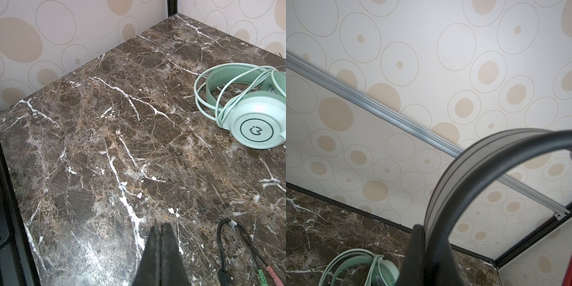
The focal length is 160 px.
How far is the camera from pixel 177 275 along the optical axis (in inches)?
2.30

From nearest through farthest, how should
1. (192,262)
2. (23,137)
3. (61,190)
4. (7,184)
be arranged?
(192,262)
(61,190)
(7,184)
(23,137)

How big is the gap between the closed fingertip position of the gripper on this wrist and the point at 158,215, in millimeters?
196

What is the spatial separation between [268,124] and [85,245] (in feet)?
1.156

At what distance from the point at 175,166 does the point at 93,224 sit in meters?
0.175

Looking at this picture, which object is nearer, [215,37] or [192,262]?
[192,262]

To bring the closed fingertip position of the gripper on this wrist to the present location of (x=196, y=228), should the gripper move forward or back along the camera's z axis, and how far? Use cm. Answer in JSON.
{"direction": "forward", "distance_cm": 16.0}

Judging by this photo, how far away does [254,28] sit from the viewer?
453 millimetres

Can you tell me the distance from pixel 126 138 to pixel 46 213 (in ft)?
0.657

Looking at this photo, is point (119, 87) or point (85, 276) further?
point (119, 87)

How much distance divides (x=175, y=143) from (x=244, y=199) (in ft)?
0.520

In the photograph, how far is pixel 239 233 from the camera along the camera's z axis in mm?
238

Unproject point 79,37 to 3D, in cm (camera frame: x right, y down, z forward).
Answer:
(-20.4, -32.7, 55.3)

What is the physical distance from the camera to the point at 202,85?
395mm

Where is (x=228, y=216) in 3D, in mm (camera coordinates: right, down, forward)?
(142, 114, 253)

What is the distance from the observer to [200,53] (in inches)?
18.55

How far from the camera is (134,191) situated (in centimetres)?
30.7

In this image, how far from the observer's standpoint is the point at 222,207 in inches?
10.26

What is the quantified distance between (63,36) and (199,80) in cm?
44.1

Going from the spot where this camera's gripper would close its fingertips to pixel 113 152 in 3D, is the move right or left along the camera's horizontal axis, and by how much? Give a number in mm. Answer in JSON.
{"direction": "left", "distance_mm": 72}

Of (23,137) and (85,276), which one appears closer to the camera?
(85,276)

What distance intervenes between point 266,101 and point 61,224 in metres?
0.396

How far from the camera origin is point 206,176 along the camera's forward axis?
29.2cm

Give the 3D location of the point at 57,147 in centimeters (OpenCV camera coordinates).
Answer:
(-19.2, 1.0, 39.5)

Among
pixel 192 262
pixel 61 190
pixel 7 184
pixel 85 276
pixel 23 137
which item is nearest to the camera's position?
pixel 192 262

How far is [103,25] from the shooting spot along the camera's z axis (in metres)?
0.570

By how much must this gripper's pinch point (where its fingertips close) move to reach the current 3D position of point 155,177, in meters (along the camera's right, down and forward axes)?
(0.015, 0.013, 0.217)
